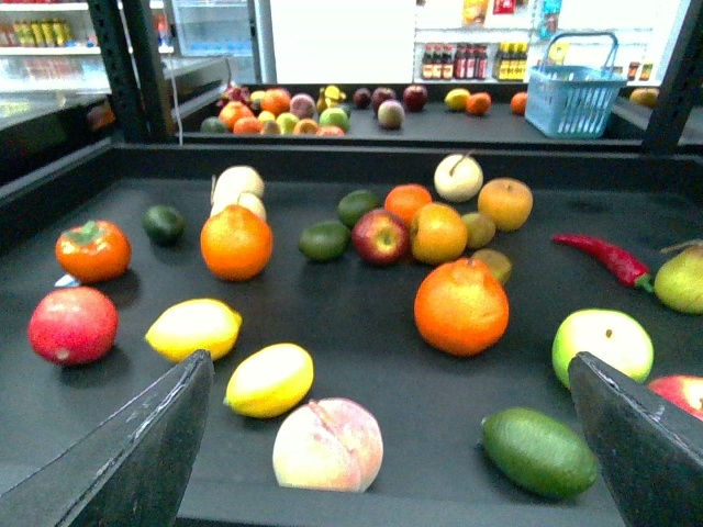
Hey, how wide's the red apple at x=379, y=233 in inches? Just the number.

3.2

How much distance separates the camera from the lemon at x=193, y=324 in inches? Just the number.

17.4

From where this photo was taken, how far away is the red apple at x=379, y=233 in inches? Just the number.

24.7

